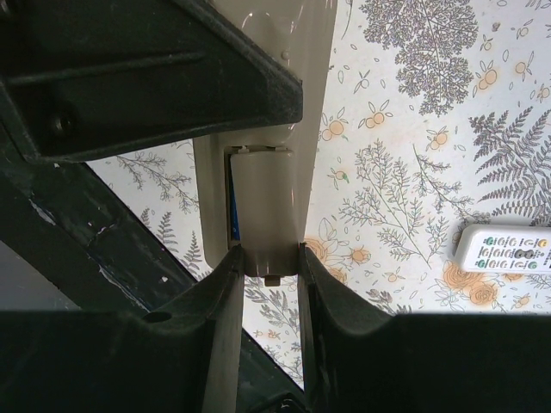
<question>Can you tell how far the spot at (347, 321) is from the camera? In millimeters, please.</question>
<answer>about 71 millimeters</answer>
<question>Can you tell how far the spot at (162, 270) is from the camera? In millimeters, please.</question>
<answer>about 344 millimeters</answer>
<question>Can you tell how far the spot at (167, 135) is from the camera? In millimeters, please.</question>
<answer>about 105 millimeters</answer>
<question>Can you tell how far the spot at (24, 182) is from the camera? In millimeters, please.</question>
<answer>about 300 millimeters</answer>
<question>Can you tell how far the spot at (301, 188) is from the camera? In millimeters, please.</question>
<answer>about 137 millimeters</answer>
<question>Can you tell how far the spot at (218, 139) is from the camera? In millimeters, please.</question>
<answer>about 124 millimeters</answer>
